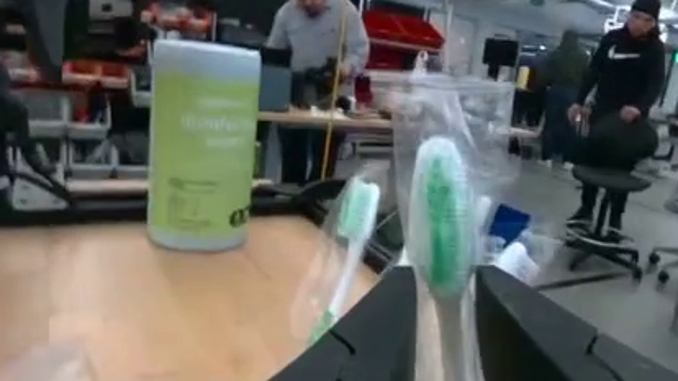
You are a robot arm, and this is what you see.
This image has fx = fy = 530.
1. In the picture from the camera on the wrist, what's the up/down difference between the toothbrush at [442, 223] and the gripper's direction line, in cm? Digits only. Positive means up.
0.9
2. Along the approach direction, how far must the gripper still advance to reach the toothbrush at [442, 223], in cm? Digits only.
1.3
